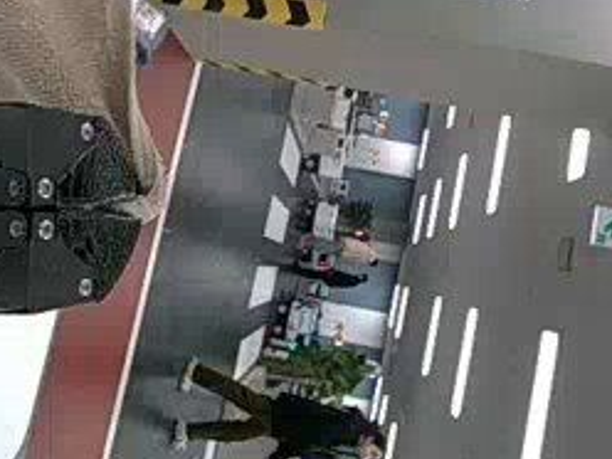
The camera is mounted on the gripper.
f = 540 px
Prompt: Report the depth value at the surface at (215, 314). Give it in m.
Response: 5.055 meters

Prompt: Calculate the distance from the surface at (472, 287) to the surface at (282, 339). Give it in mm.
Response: 3964 millimeters

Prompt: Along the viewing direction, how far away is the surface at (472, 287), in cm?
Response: 673.8 centimeters

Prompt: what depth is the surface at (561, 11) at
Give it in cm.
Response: 210.9 centimeters

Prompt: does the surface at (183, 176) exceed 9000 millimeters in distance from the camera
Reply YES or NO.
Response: NO

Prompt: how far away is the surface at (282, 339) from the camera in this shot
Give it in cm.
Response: 956.3 centimeters

